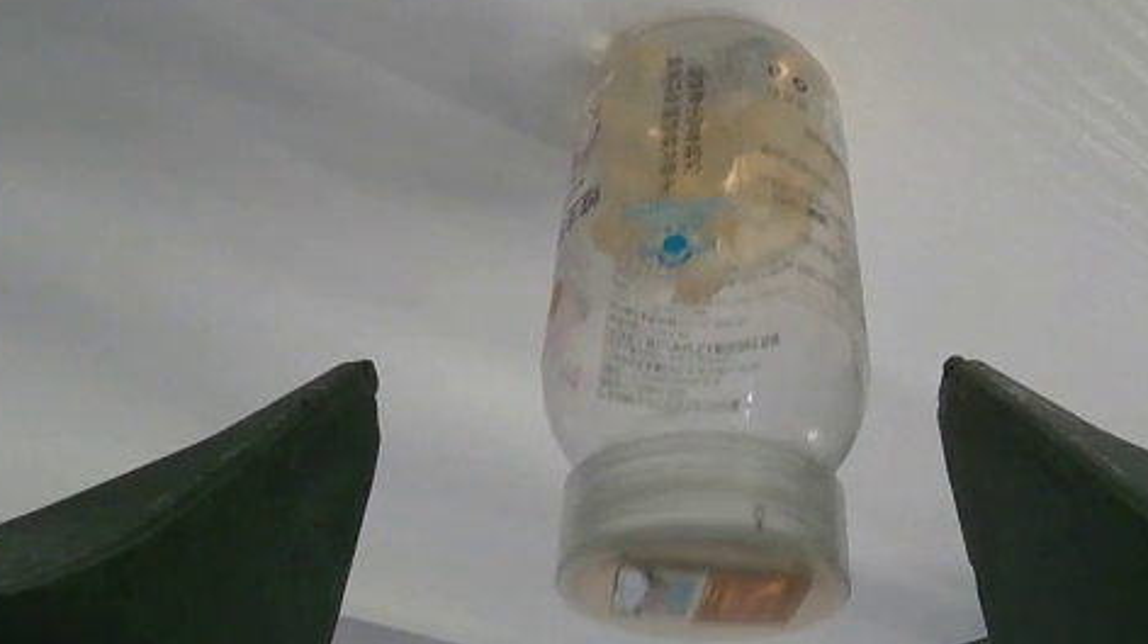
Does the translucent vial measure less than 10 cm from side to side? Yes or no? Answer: yes
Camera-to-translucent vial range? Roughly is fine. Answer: Close to 13 cm.
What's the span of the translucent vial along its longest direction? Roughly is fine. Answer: About 10 cm, I think.
